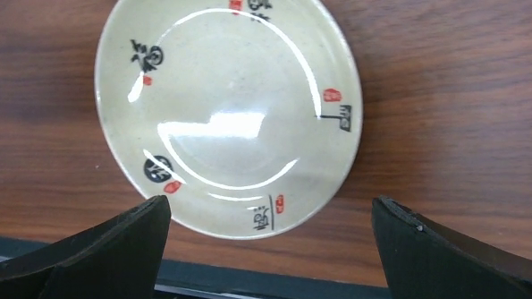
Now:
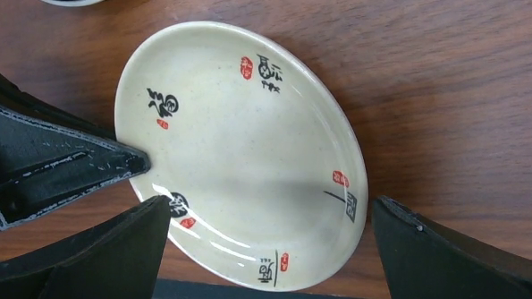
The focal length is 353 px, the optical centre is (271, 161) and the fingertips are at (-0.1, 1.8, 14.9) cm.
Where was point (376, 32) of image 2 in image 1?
[404, 25]
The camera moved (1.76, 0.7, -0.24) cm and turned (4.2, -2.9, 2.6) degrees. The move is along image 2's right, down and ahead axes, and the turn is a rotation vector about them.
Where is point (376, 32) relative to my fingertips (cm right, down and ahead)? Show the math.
In image 1: (404, 25)
Lens distortion: small
With the camera's turn undone = (404, 25) rotated by (-4.2, 2.9, -2.6) degrees = (415, 45)
Parallax in x = 415 - 376 = 39 px
Pixels from centre = 415 - 271 = 144 px
Depth = (focal length * move right - pixels from centre * move ahead) / parallax = (353 * 1.76 - 144 * (-0.24)) / 39 = (621.28 - (-34.56)) / 39 = 655.84 / 39 = 16.8 cm
Right of the camera = (x - centre x) * depth / focal length = (376 - 271) * 16.8 / 353 = 5.0 cm
Down from the camera = (y - centre y) * depth / focal length = (32 - 161) * 16.8 / 353 = -6.1 cm
From the fingertips = (right, down, depth) - fingertips = (5.0, -6.1, 16.8) - (-0.1, 1.8, 14.9) = (5.1, -7.9, 1.9) cm
If I closed now, would that point be between the fingertips? no
